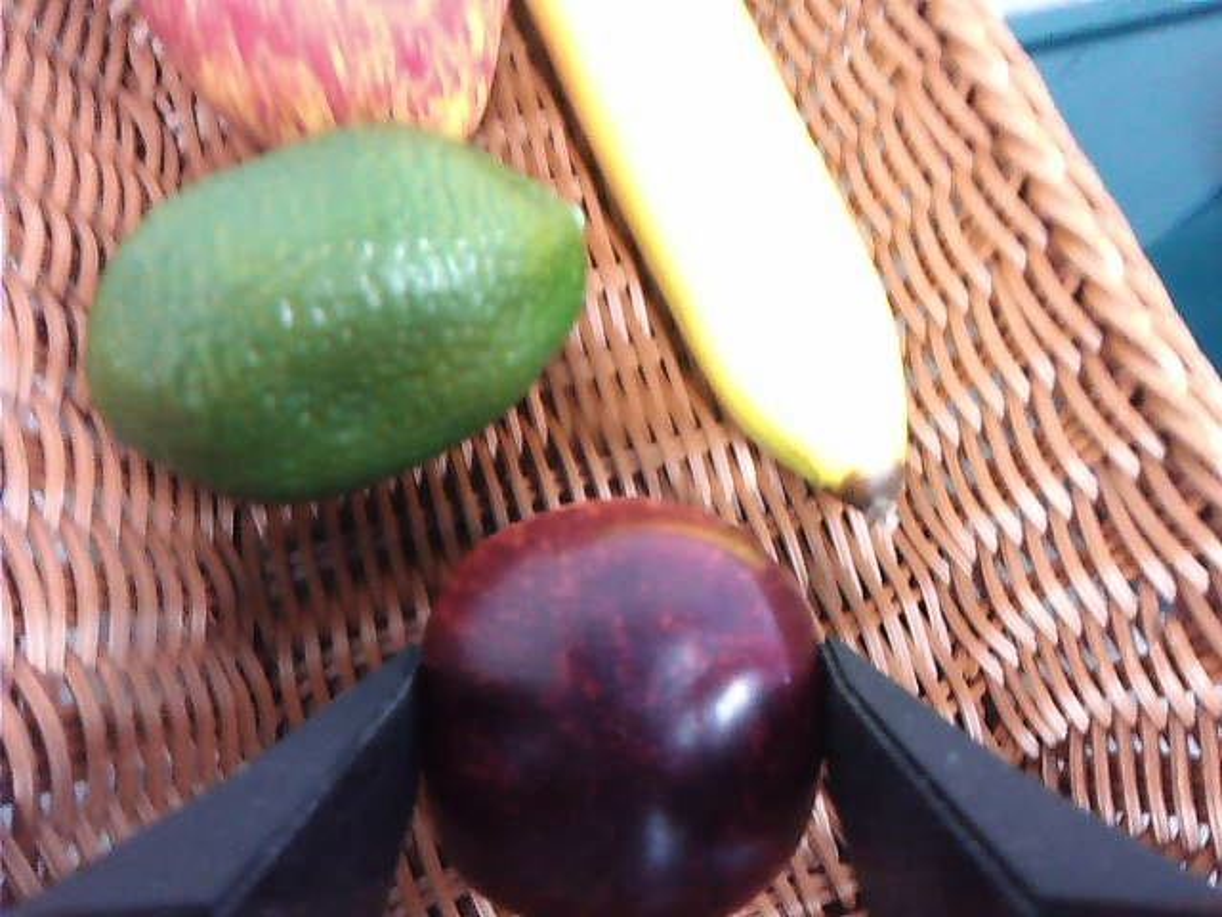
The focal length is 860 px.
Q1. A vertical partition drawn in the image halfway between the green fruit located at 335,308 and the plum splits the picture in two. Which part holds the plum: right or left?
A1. Right

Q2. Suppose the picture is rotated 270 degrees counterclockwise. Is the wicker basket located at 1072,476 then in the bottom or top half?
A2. Bottom

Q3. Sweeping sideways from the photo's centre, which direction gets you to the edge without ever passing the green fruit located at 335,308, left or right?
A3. Right

